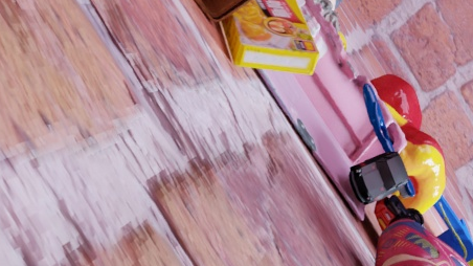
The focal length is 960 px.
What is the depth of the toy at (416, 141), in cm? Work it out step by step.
Edge pixels: (389, 74), (426, 211)
Physical span ≈ 18.7 cm
Span in pixels = √((426 - 389)² + (211 - 74)²) = 142 px
Depth = focal length · physical span / span in pixels = 960 · 18.7 / 142 = 126.4 cm
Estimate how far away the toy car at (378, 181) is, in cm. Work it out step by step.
Edge pixels: (351, 189), (404, 166)
Physical span ≈ 5.9 cm
Span in pixels = √((404 - 351)² + (189 - 166)²) = 58 px
Depth = focal length · physical span / span in pixels = 960 · 5.9 / 58 = 97.7 cm
